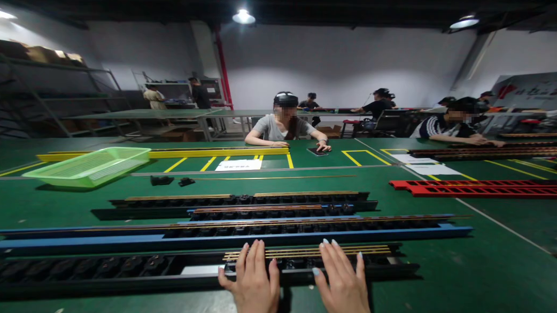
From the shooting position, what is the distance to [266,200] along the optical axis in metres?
0.542

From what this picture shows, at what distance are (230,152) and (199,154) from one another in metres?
0.197

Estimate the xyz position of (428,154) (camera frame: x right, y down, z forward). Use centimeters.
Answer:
(97.0, -1.7, 100.4)

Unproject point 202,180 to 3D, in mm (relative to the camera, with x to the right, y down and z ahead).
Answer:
(-356, 149, 814)

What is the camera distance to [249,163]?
97.2cm

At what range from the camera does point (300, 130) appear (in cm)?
150.9

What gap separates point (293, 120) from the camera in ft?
4.569

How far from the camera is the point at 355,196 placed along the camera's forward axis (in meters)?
0.540

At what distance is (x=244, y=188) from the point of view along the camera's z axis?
0.713m

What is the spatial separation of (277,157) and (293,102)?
0.583 meters

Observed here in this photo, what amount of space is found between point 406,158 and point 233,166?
41.30 inches

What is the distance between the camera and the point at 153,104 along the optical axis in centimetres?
687.1

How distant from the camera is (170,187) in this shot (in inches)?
30.39

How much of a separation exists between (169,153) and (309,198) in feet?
3.020

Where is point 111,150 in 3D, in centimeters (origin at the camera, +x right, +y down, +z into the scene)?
(-103.8, -5.2, 113.7)

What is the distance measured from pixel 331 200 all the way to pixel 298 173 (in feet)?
1.024

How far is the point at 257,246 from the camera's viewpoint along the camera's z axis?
344 mm
